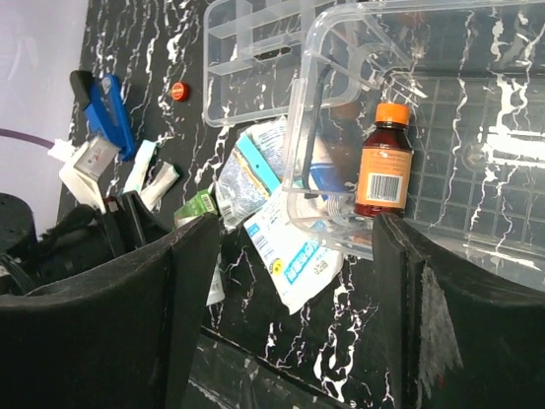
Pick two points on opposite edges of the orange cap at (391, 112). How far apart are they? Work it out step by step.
Real span ≈ 2.8 cm
Endpoints: (377, 111), (409, 115)
Apparent span = √((409 - 377)² + (115 - 111)²) = 32 px
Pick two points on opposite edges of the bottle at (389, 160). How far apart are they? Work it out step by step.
Real span ≈ 4.0 cm
Endpoints: (362, 157), (410, 164)
Apparent span = √((410 - 362)² + (164 - 157)²) = 49 px
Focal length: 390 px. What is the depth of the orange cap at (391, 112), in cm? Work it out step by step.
Depth = focal length × real span / apparent span = 390 × 2.8 / 32 = 34.1 cm
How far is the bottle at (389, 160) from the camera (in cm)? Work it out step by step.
Depth = focal length × real span / apparent span = 390 × 4.0 / 49 = 31.8 cm
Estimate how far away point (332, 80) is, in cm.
29.7
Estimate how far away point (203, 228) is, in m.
0.13
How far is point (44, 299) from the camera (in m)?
0.06
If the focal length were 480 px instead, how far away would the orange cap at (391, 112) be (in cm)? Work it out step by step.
Depth = focal length × real span / apparent span = 480 × 2.8 / 32 = 42.0 cm
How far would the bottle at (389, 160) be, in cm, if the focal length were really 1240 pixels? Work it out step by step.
Depth = focal length × real span / apparent span = 1240 × 4.0 / 49 = 101.2 cm
